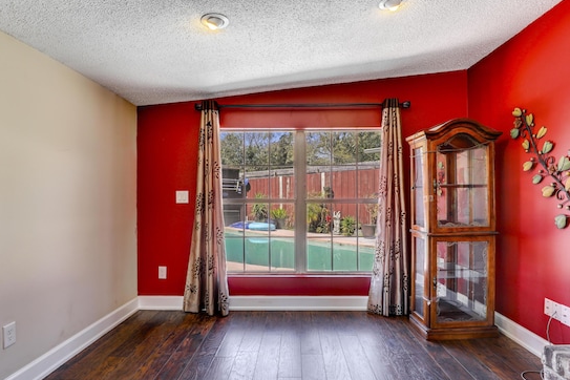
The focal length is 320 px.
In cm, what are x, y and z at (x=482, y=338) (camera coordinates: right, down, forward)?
(159, 120, 258)

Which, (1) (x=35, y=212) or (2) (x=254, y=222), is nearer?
(1) (x=35, y=212)

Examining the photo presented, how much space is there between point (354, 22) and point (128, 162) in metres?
2.42

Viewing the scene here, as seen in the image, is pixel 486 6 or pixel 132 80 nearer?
pixel 486 6

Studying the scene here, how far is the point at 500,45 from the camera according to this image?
273cm

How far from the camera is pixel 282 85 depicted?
3159 mm

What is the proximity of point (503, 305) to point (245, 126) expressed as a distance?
2838 millimetres

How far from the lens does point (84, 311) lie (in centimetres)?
252

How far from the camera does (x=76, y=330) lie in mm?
2424

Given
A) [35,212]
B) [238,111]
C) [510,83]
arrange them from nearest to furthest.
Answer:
1. [35,212]
2. [510,83]
3. [238,111]

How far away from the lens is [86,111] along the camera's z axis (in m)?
2.60

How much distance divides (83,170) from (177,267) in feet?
4.31

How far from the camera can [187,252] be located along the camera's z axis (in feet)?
10.8

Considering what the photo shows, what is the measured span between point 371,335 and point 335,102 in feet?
7.21

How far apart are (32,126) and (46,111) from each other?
0.18m

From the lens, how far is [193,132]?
3.33 meters

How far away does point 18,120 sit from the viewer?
1.96 m

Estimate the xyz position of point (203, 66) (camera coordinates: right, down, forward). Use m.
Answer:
(-0.65, -0.98, 2.55)

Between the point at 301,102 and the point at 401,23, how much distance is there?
4.27 feet

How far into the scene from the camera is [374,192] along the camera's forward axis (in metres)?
3.34

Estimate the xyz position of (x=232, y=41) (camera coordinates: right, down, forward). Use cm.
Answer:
(-36, -101, 220)

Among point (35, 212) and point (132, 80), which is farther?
point (132, 80)

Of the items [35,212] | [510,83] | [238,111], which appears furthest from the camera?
[238,111]
